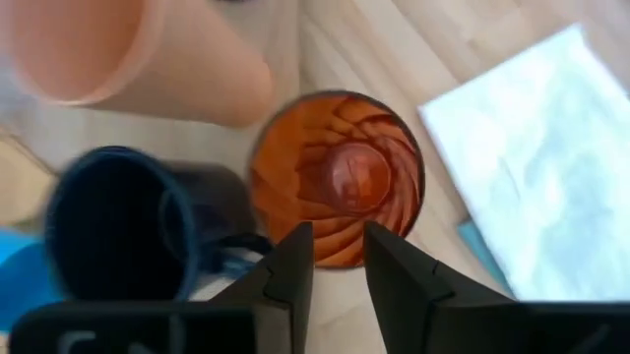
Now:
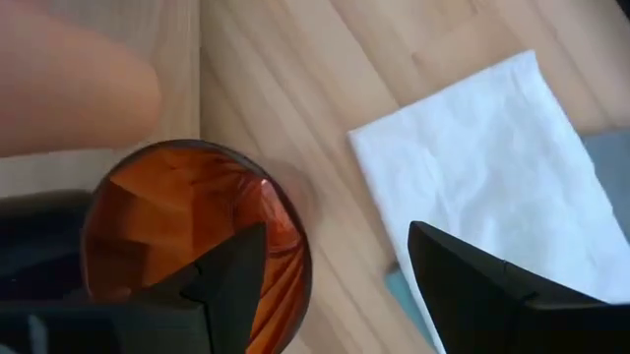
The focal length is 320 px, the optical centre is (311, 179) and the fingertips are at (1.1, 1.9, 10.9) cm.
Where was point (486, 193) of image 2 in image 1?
[544, 150]
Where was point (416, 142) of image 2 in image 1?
[478, 110]
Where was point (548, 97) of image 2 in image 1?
[595, 63]
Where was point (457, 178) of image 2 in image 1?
[516, 140]
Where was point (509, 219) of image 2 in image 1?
[566, 170]
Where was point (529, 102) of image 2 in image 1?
[577, 69]
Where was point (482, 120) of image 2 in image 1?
[537, 88]
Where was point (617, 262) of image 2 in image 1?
out of view
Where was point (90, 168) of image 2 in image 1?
[212, 142]
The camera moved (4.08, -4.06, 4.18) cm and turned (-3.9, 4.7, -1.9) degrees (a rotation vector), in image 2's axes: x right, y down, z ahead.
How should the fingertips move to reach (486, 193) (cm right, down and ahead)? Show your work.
In image 1: (544, 150)
Lens distortion: small
Without the rotation = (544, 150) rotated by (3.9, -4.7, 1.9) degrees = (509, 137)
Parallax in y = 137 − 193 = -56 px
Pixels from centre = 137 − 179 = -42 px
Depth = (focal length × move down − pixels from centre × move ahead) ÷ parallax = (320 × (-4.06) − (-42) × 4.18) ÷ (-56) = (-1299.2 − (-175.56)) ÷ (-56) = -1123.64 ÷ (-56) = 20.1 cm
Right of the camera ≈ 11.2 cm
Down from the camera ≈ 0.8 cm
Offset = (right, down, depth) − fingertips = (11.2, 0.8, 20.1) − (1.1, 1.9, 10.9) = (10.1, -1.1, 9.2) cm
Would the fingertips close on that exact spot? no
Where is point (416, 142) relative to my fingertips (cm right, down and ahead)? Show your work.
In image 1: (478, 110)
Lens distortion: small
Without the rotation = (478, 110) rotated by (3.9, -4.7, 1.9) degrees = (451, 95)
Parallax in y = 95 − 142 = -47 px
Pixels from centre = 95 − 179 = -84 px
Depth = (focal length × move down − pixels from centre × move ahead) ÷ parallax = (320 × (-4.06) − (-84) × 4.18) ÷ (-47) = (-1299.2 − (-351.12)) ÷ (-47) = -948.08 ÷ (-47) = 20.2 cm
Right of the camera = (x − centre x) × depth ÷ focal length = (416 − 311) × 20.2 ÷ 320 = 6.6 cm
Down from the camera = (y − centre y) × depth ÷ focal length = (142 − 179) × 20.2 ÷ 320 = -2.3 cm
Offset = (right, down, depth) − fingertips = (6.6, -2.3, 20.2) − (1.1, 1.9, 10.9) = (5.5, -4.2, 9.3) cm
Would the fingertips close on that exact spot? no
